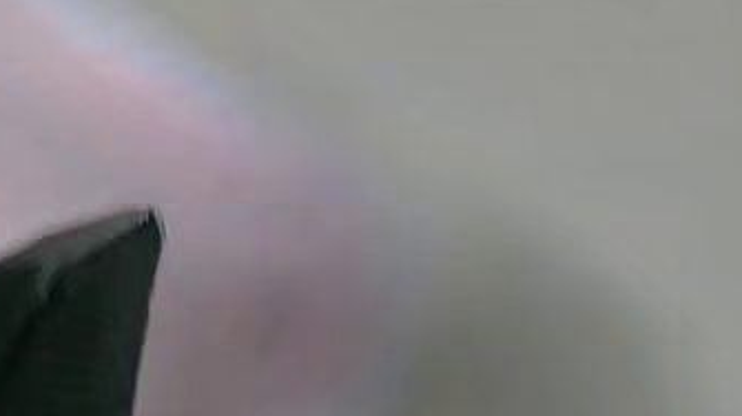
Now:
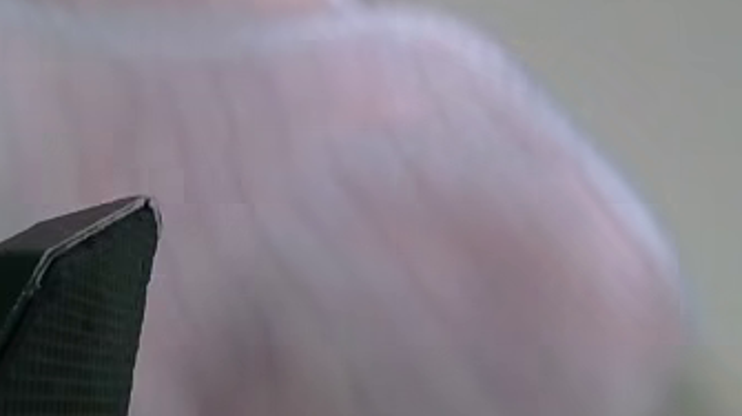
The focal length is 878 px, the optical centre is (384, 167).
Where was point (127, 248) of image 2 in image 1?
on the gripper
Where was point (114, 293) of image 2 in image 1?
on the gripper
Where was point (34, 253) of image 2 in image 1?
on the gripper
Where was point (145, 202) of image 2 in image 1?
on the gripper
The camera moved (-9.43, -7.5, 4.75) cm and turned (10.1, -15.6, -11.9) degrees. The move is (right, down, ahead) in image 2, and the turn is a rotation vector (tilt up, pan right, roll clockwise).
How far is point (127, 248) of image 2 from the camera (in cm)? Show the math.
Match in image 1: it moves with the camera, so can't triangulate
Depth by eye ~ 9.4 cm
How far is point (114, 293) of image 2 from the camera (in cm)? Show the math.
Match in image 1: it moves with the camera, so can't triangulate
Depth by eye ~ 8.9 cm
